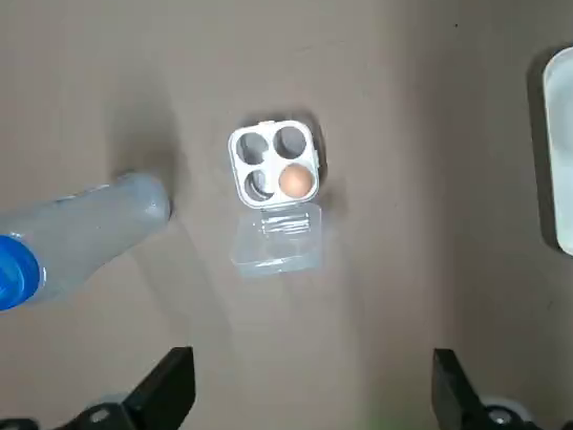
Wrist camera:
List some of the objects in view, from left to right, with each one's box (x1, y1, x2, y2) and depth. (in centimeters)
- clear plastic bottle: [0, 173, 171, 309]; 34.6 cm
- white egg carton: [228, 120, 319, 210]; 51.7 cm
- brown egg: [279, 164, 314, 199]; 48.3 cm

